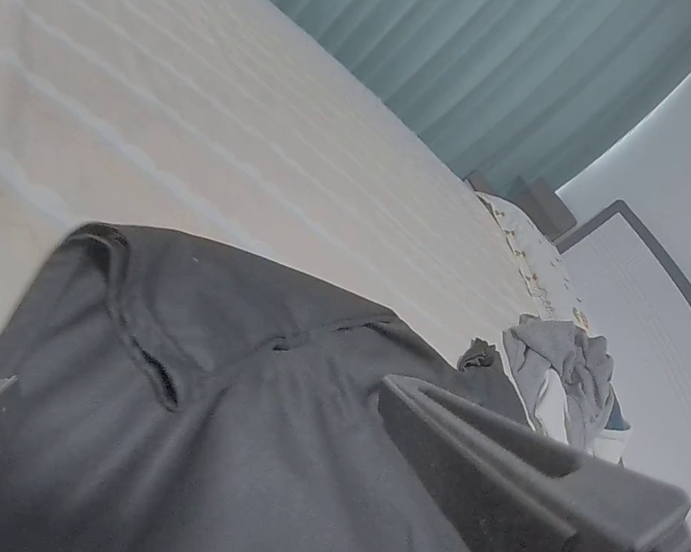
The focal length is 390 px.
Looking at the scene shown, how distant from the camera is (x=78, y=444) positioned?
121 millimetres

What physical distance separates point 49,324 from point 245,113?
31.7 centimetres

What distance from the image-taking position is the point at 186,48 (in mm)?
360

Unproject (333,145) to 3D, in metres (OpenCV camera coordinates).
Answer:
(-0.011, -0.180, 0.541)

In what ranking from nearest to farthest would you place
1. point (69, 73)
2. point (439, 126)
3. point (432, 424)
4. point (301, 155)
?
point (432, 424), point (69, 73), point (301, 155), point (439, 126)

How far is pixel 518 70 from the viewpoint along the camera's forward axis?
1472mm

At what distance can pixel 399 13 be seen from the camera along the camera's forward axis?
1.289 m

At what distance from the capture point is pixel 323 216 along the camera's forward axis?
388mm

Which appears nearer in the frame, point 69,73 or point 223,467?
point 223,467

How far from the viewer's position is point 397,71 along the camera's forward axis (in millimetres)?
1439

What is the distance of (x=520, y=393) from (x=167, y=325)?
59.2 centimetres

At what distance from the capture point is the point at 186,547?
137mm

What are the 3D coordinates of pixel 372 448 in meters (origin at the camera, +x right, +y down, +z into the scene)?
(0.022, 0.110, 0.259)

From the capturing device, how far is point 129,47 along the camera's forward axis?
0.904 ft

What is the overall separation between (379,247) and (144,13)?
38.0cm

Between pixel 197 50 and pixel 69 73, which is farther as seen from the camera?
pixel 197 50

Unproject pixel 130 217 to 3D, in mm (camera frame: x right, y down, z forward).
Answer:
(-117, -30, 193)

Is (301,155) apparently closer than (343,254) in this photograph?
No

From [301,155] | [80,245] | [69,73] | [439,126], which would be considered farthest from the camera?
[439,126]

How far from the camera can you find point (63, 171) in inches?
6.54

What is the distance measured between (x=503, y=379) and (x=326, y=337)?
13.47 inches

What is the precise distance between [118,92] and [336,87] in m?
0.660

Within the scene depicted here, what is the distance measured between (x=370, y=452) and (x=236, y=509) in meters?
0.110
